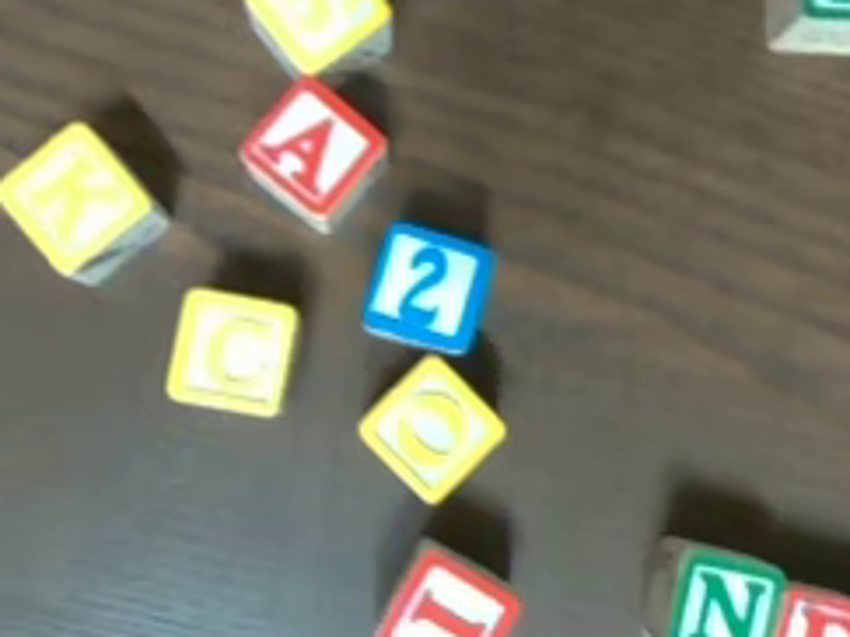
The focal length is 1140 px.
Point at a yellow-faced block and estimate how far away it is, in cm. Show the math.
Position in the image: (431, 428)
Edge pixels: (391, 468), (470, 389)
Apparent size = sqrt((470 - 391)^2 + (468 - 389)^2) = 112 px
Actual size ≈ 3.0 cm
Depth = focal length * actual size / apparent size = 1140 * 3.0 / 112 = 30.5 cm
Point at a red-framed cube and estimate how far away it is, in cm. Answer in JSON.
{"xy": [452, 607], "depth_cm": 30.5}
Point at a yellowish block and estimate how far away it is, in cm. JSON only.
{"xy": [323, 15], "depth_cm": 30.9}
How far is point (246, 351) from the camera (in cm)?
30.2
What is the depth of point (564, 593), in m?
0.338
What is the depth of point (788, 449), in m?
0.348
